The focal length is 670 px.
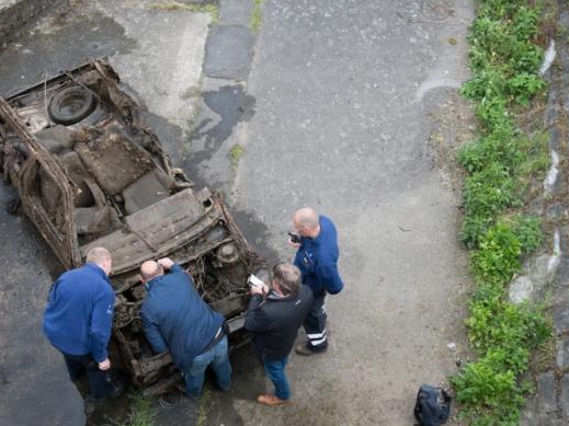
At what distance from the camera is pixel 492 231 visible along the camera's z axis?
8.33 m

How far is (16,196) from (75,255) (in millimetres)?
2559

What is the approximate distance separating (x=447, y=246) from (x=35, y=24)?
767 centimetres

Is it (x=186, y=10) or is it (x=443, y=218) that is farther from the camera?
(x=186, y=10)

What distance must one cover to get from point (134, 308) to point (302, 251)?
1.75 meters

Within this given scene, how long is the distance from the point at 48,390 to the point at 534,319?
541 cm

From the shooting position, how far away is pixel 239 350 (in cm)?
757

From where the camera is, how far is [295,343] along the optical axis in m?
7.71

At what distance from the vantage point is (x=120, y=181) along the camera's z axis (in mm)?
7988

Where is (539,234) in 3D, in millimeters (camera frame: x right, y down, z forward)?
(3153, 270, 8192)

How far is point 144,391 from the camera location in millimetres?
7064

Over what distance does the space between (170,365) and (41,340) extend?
1.84 meters

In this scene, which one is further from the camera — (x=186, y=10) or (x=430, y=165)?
(x=186, y=10)

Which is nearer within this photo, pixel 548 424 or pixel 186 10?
pixel 548 424

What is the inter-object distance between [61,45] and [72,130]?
3571 millimetres

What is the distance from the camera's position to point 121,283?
6863 mm

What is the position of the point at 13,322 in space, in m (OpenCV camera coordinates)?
(-3.11, 1.26, 7.89)

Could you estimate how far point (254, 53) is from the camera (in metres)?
11.0

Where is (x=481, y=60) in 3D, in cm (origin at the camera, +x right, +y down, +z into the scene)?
(314, -243, 1065)

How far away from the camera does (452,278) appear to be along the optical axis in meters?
8.30

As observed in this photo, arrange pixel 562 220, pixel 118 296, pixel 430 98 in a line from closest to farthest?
pixel 118 296, pixel 562 220, pixel 430 98

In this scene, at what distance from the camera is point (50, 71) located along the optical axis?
10.7 m

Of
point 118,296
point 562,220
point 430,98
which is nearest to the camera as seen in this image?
point 118,296
